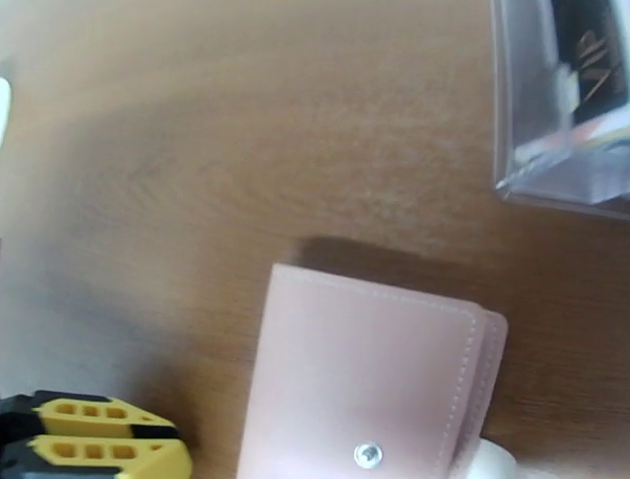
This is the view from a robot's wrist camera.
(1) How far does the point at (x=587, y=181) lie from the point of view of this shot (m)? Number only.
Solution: 0.112
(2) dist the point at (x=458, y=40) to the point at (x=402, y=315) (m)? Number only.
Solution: 0.103
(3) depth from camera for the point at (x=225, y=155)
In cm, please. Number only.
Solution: 18.0
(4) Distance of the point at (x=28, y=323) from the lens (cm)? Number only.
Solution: 23.5
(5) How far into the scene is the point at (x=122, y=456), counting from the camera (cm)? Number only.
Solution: 13.4
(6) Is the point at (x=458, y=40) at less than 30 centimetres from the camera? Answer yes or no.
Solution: Yes.
